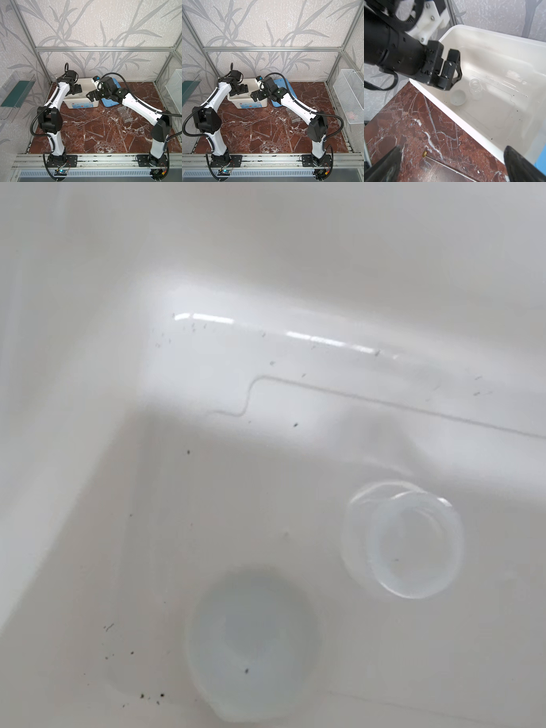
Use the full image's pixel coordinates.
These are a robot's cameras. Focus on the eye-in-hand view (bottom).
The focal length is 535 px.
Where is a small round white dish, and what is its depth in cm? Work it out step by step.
Location: (249, 655)
Endpoints: (238, 570), (268, 720)
Apparent size = √((268 - 238)² + (720 - 570)²) = 153 px
True size ≈ 7.1 cm
Depth = focal length × true size / apparent size = 535 × 7.1 / 153 = 24.8 cm
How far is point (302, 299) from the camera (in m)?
0.256
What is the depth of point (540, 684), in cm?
26.8
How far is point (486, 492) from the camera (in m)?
0.264
